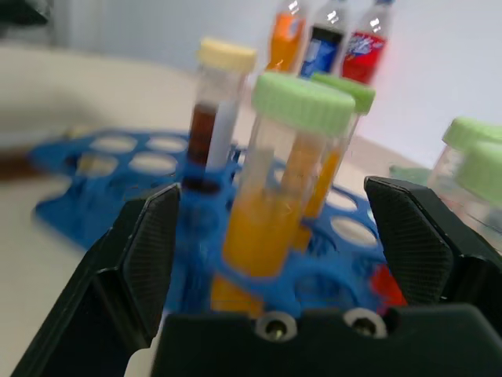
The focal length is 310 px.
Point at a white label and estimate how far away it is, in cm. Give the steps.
Position in the image: (225, 119)
Endpoints: (214, 168), (229, 101)
Size in the image = √((229 − 214)² + (168 − 101)²) = 69 px
True size ≈ 4.4 cm
Depth = focal length × true size ÷ size in the image = 310 × 4.4 ÷ 69 = 19.8 cm
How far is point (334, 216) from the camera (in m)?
0.191
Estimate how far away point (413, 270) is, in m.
0.077
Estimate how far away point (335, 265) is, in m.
0.144
